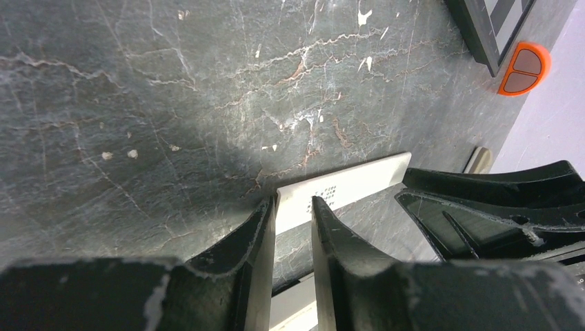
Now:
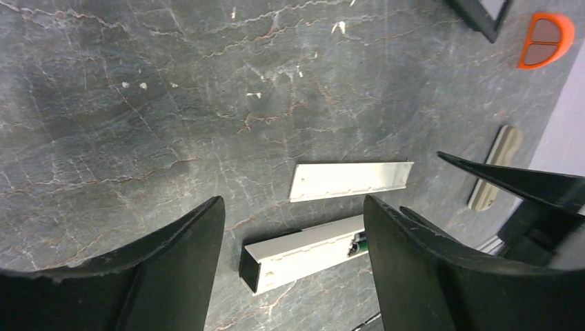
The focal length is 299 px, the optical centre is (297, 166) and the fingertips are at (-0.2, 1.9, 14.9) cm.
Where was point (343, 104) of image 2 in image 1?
[357, 146]
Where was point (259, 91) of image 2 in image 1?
[276, 143]
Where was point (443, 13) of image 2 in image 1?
[456, 44]
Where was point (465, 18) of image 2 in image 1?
[471, 49]
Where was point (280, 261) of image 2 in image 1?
[283, 328]
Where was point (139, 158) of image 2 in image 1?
[121, 246]
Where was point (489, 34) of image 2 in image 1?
[493, 68]
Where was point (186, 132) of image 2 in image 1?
[185, 203]
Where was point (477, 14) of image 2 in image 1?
[489, 50]
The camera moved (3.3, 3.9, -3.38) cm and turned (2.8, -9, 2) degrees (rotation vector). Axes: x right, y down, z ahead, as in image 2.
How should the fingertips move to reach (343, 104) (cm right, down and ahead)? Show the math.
Same point in image 1: (357, 146)
Lens distortion: small
Corrected for the turn = (357, 146) rotated by (-2.8, 9, -2) degrees = (407, 157)
Shift in x = 407 - 343 = 64 px
Pixels from centre = 407 - 297 = 110 px
Depth = (focal length · move right - pixels from centre · move ahead) / shift = (299 · 3.3 - 110 · (-3.38)) / 64 = (986.7 - (-371.8)) / 64 = 1358.5 / 64 = 21.2 cm
Right of the camera = (x - centre x) · depth / focal length = (343 - 297) · 21.2 / 299 = 3.3 cm
Down from the camera = (y - centre y) · depth / focal length = (104 - 166) · 21.2 / 299 = -4.4 cm
Offset = (right, down, depth) - fingertips = (3.3, -4.4, 21.2) - (-0.2, 1.9, 14.9) = (3.5, -6.3, 6.3) cm
Would the fingertips close on that exact spot? no
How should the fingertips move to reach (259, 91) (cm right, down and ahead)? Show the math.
Same point in image 1: (276, 143)
Lens distortion: small
Corrected for the turn = (276, 143) rotated by (-2.8, 9, -2) degrees = (323, 158)
Shift in y = 158 - 91 = 67 px
Pixels from centre = 158 - 166 = -8 px
Depth = (focal length · move down - pixels from centre · move ahead) / shift = (299 · 3.9 - (-8) · (-3.38)) / 67 = (1166.1 - 27.04) / 67 = 1139.06 / 67 = 17.0 cm
Right of the camera = (x - centre x) · depth / focal length = (259 - 297) · 17.0 / 299 = -2.2 cm
Down from the camera = (y - centre y) · depth / focal length = (91 - 166) · 17.0 / 299 = -4.3 cm
Offset = (right, down, depth) - fingertips = (-2.2, -4.3, 17.0) - (-0.2, 1.9, 14.9) = (-2.0, -6.2, 2.1) cm
Would the fingertips close on that exact spot? no
